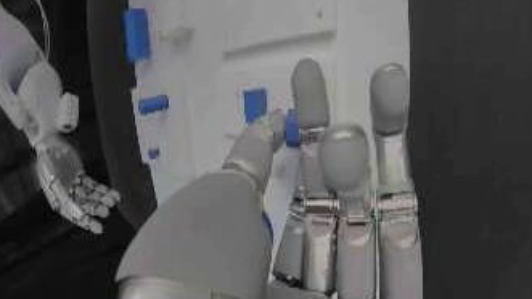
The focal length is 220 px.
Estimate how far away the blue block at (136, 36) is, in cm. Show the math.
True span ~ 6.2 cm
Edges: (135, 8), (138, 59)
Span in the image = sqrt((138 - 135)**2 + (59 - 8)**2) = 51 px
Distance = focal length * true span / span in the image = 220 * 6.2 / 51 = 26.7 cm
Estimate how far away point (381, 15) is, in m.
0.12
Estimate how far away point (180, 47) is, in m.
0.25
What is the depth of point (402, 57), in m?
0.12
